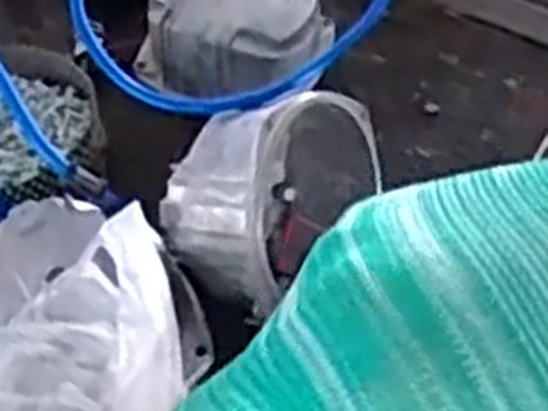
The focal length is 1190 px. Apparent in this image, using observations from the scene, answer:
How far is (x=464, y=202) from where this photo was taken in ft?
0.89

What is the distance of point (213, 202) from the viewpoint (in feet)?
2.16

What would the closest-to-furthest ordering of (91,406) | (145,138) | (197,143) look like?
(91,406) → (197,143) → (145,138)

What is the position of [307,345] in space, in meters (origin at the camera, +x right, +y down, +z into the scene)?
(0.007, 0.029, 0.249)

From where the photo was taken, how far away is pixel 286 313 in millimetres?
256

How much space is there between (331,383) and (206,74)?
0.59m

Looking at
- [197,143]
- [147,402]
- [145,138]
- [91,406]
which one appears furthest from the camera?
[145,138]

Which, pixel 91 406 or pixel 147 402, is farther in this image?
pixel 91 406

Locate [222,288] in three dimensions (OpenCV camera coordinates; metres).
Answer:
(-0.029, 0.047, 0.679)

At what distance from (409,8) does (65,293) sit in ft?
1.40

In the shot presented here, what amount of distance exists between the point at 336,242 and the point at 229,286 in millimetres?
403

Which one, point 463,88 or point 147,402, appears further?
point 463,88

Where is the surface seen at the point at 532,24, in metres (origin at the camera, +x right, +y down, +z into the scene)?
(0.196, -0.137, 0.904)

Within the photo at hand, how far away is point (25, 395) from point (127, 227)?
0.12 m

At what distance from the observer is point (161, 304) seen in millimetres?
526

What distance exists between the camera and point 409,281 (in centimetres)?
24.7

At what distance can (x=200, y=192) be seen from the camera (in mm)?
665

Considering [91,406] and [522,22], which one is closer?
[91,406]

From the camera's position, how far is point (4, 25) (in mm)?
916

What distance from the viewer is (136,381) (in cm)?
51.6

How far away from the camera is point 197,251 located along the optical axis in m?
0.67

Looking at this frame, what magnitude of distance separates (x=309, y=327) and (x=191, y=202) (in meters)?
0.42

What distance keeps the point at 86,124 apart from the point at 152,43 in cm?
7.8
